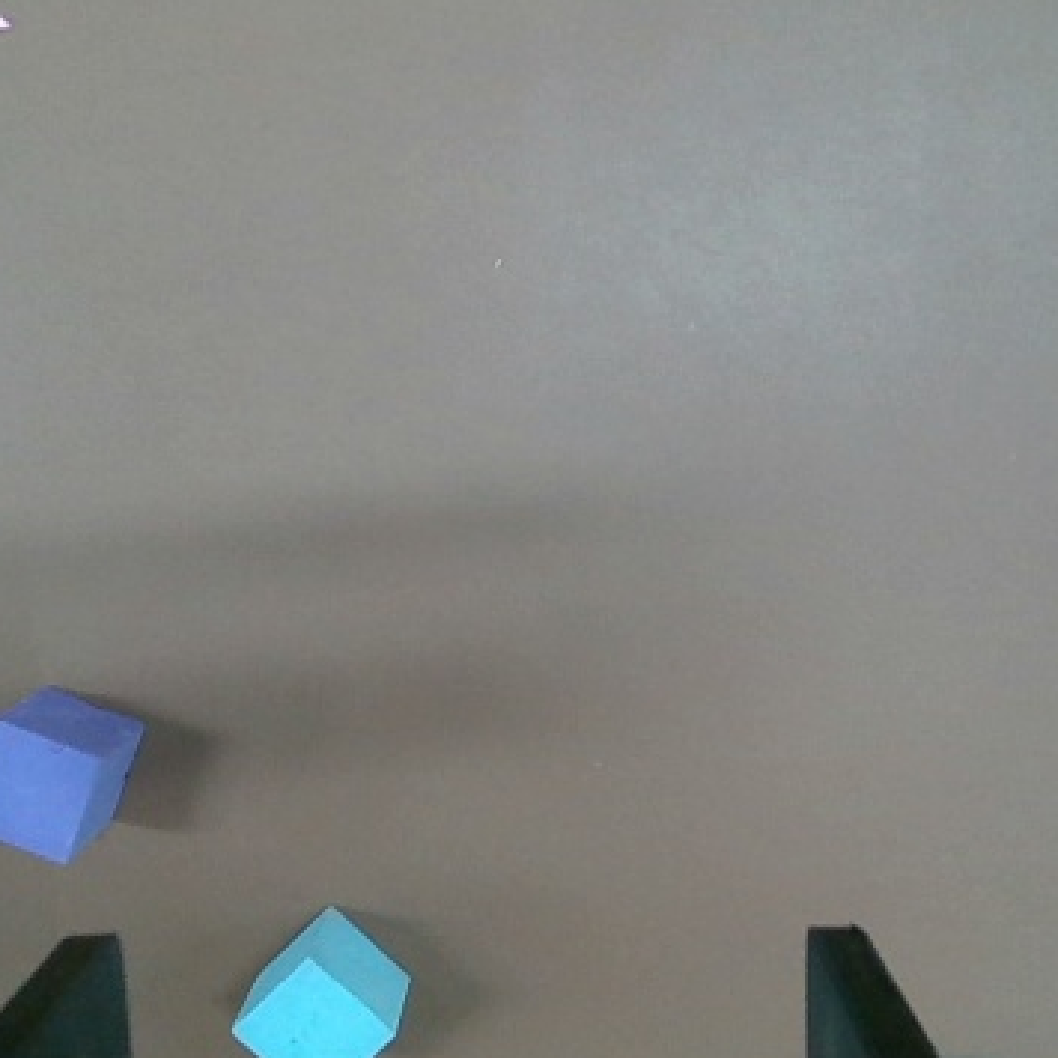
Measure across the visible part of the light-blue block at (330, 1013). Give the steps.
Physical size ~ 7.2 cm
Endpoints: (275, 958), (374, 1057)
Size in the image = sqrt((374 - 275)**2 + (1057 - 958)**2) = 140 px
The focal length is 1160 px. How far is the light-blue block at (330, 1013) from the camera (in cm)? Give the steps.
Distance = focal length * physical size / size in the image = 1160 * 7.2 / 140 = 59.7 cm
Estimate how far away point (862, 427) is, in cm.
58.3
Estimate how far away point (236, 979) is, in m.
0.640
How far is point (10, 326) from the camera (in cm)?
59.1
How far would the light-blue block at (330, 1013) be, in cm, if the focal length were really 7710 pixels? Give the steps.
Distance = focal length * physical size / size in the image = 7710 * 7.2 / 140 = 396.5 cm
